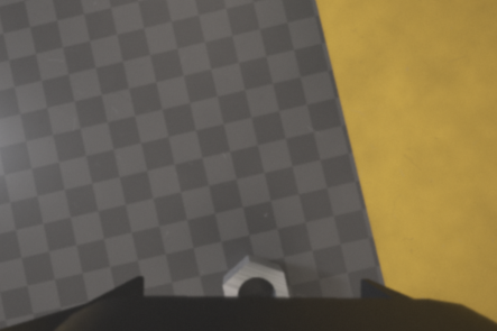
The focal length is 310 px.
Are my fingertips within 10 cm of point column 86, row 18? (yes/no)
=> No.
For pointing straight at point column 489, row 147, is the needed shift up or down in the camera frame? Reply in plain English.
=> Up in the wrist-cam view.
what is distance of the nut to the camera
Report lengths in centimetres. Reply in plain English.
=> Roughly 19 cm from the viewpoint.
